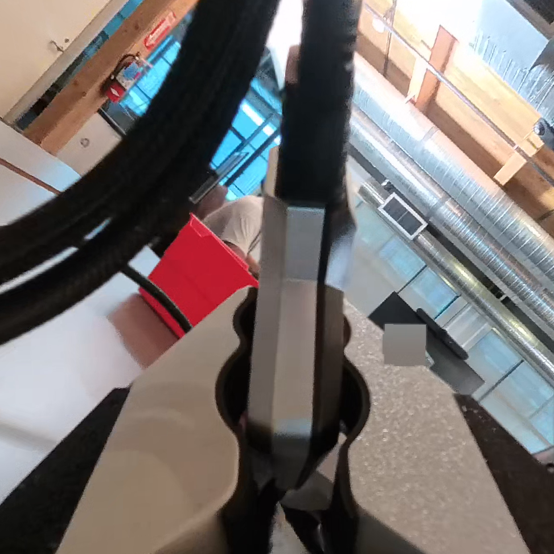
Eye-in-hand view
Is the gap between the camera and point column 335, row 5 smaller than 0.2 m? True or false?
true
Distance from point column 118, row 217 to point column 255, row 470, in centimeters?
5.7 cm
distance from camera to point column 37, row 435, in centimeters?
18.8 cm
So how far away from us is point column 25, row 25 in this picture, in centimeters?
443.7 cm
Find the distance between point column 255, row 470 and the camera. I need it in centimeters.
9.0 cm
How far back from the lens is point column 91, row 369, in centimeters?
27.7 cm
